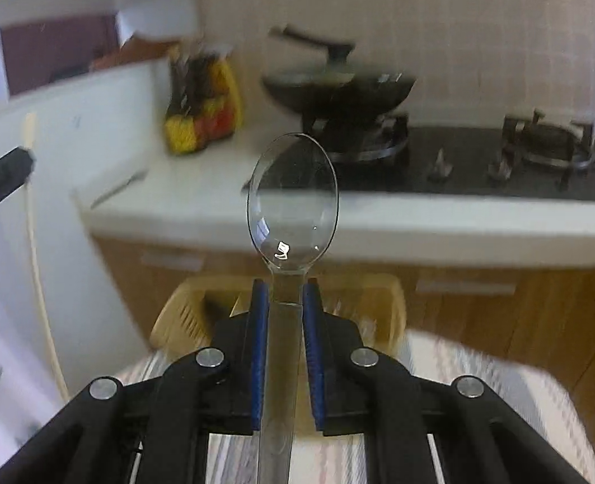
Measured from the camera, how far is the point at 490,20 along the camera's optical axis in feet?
2.134

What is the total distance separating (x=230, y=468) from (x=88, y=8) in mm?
1152

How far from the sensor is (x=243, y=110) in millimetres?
1006

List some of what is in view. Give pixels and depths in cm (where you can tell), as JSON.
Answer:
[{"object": "wok", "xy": [338, 88], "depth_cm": 50.0}, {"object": "tan slatted utensil basket", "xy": [182, 315], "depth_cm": 28.0}, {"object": "white counter", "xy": [400, 231], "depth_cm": 40.3}, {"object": "striped tablecloth", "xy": [542, 403], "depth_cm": 25.8}, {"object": "chopstick", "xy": [36, 270]}, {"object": "clear plastic spoon", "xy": [292, 195]}]

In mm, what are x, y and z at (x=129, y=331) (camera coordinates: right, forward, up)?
(-411, 759, -230)

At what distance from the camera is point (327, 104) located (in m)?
0.553

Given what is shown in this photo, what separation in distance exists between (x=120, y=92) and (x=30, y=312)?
20.34 inches

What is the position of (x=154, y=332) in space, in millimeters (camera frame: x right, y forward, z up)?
(-109, 244, -72)

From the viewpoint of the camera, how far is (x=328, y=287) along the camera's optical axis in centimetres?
26.9

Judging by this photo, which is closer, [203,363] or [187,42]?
[203,363]

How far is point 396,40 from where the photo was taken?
767mm

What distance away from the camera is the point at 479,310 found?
43.8 centimetres

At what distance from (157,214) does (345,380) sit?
1.654 ft

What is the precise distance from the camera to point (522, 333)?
44.1cm

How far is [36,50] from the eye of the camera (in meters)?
1.076

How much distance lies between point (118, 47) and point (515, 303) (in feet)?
4.537

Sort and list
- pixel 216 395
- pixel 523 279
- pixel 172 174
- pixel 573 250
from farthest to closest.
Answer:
1. pixel 172 174
2. pixel 523 279
3. pixel 573 250
4. pixel 216 395

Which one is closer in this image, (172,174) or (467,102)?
(172,174)
